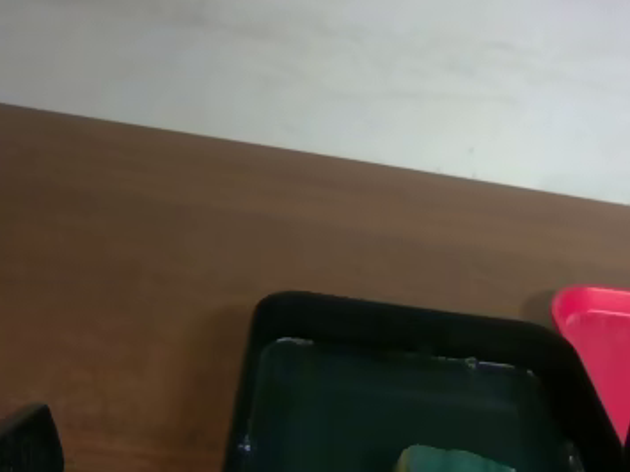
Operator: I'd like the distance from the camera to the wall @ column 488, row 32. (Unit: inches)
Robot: About 21.8 in from the camera.
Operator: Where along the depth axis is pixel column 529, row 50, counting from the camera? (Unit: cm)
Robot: I'd estimate 56.0 cm.
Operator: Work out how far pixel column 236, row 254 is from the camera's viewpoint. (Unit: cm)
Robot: Estimated at 44.5 cm.
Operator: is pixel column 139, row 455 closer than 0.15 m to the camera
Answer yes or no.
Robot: No
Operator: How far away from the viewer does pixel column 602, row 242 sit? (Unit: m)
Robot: About 0.547 m.
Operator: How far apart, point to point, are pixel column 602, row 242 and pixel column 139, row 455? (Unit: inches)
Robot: Around 18.2 in, point to point.
